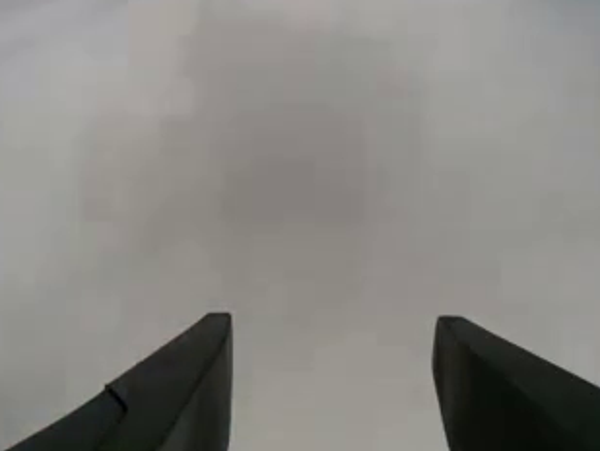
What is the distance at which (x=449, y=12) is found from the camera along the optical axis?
17.7cm

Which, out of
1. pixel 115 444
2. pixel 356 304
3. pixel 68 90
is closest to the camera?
pixel 115 444

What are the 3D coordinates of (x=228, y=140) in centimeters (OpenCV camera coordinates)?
(-2.1, -2.4, 17.8)

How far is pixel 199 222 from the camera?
0.599ft

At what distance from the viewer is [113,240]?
7.11 inches

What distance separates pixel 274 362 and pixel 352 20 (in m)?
0.103

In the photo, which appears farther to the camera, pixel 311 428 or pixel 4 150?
pixel 311 428

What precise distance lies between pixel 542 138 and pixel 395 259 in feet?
0.181

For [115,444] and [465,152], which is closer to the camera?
[115,444]

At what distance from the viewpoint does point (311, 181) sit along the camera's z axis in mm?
184

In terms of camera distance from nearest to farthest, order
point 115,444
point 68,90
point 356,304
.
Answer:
point 115,444 < point 68,90 < point 356,304

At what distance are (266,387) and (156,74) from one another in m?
0.100

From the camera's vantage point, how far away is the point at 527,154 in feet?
0.620

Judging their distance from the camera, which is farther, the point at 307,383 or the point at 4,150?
the point at 307,383

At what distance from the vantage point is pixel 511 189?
0.191m

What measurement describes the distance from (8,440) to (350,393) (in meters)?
0.109

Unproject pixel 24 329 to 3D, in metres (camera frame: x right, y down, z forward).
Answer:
(-0.083, 0.031, 0.184)

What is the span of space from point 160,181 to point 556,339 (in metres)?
0.133

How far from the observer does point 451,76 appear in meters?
0.181

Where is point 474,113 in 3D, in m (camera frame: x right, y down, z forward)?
(0.050, -0.032, 0.184)

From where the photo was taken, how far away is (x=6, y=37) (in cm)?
16.5

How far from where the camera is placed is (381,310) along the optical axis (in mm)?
195

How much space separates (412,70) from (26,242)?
121mm
